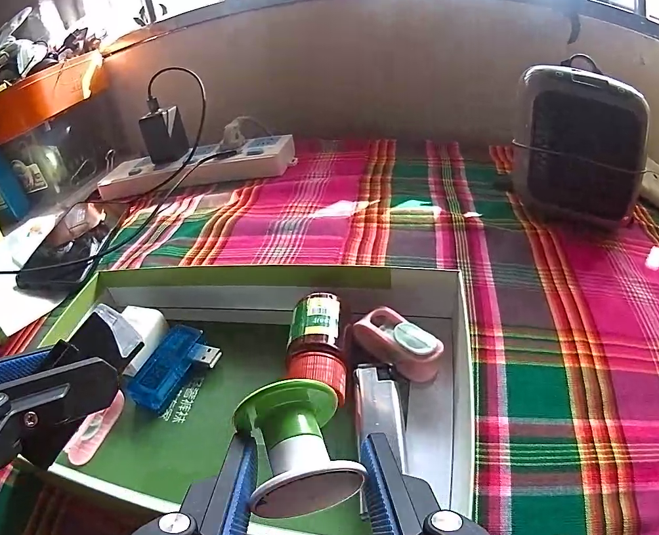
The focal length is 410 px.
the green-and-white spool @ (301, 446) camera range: 102 mm
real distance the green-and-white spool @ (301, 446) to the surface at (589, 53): 544 mm
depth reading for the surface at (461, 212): 331 mm
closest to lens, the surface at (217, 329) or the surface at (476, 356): The surface at (476, 356)
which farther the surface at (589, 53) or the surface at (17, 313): The surface at (589, 53)
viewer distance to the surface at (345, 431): 176 mm
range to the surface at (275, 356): 217 mm
